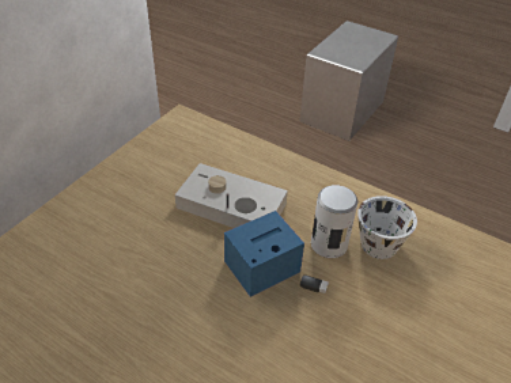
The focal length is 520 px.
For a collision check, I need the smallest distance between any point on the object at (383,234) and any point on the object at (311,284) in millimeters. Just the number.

101

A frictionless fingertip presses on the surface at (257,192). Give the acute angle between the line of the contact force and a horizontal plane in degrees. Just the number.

89

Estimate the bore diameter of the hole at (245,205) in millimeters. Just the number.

42

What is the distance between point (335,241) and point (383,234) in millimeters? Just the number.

125

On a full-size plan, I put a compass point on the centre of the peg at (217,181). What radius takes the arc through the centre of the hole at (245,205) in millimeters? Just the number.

72

